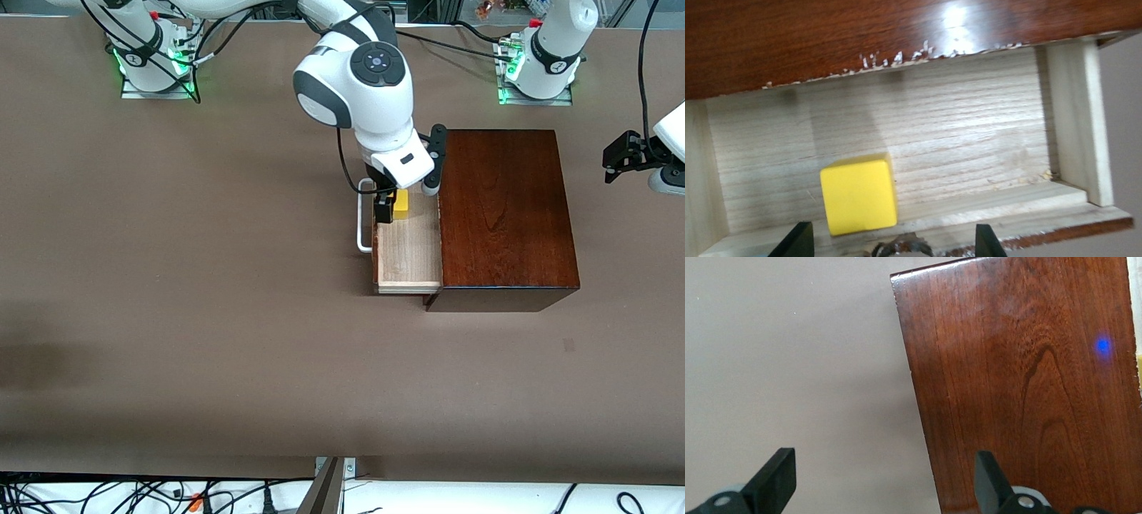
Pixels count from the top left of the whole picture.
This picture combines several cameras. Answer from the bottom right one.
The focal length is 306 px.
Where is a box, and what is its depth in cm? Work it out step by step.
Location: (1029, 378)
Opposite edges: (919, 414), (1137, 367)
Size in the image = √((1137 - 919)² + (414 - 367)²) = 223 px
True size ≈ 25.4 cm
Distance from the camera = focal length × true size / size in the image = 306 × 25.4 / 223 = 34.9 cm
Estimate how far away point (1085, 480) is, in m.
0.367
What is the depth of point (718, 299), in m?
0.562
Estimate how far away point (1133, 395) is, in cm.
34.9
